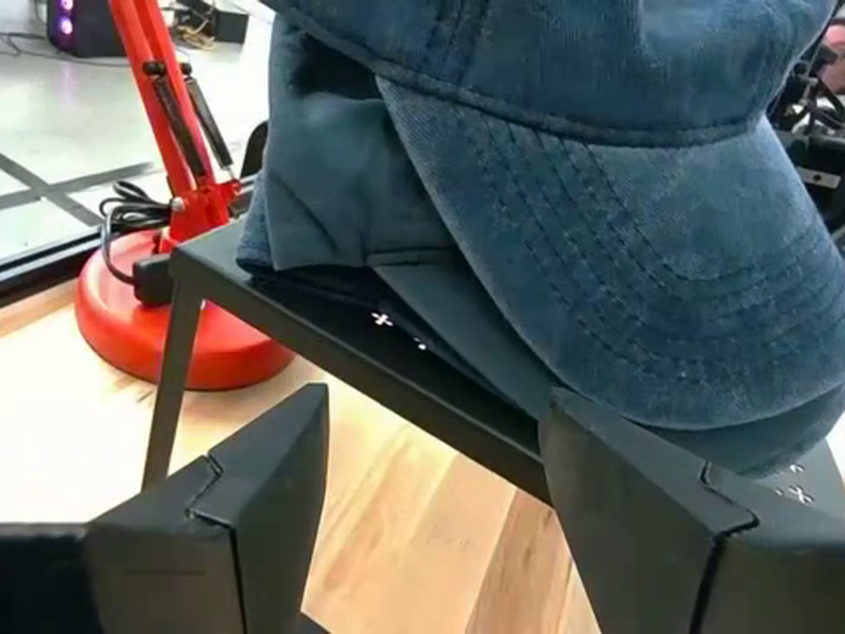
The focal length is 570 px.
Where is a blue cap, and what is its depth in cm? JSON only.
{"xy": [534, 134], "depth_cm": 14.3}
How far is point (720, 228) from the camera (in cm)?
15.0
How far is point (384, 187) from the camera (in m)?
0.154
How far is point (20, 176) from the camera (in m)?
1.945
